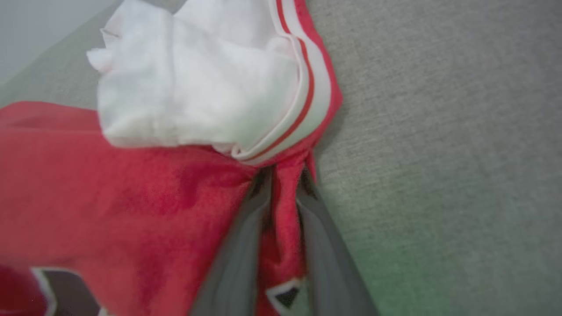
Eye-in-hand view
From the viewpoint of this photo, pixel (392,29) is 4.6 in away.
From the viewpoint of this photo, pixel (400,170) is 3.7 in away.
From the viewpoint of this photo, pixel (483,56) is 3.8 in away.
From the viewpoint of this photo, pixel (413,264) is 3.2 in away.
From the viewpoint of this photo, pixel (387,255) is 3.4 in away.
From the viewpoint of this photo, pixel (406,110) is 3.9 in away.
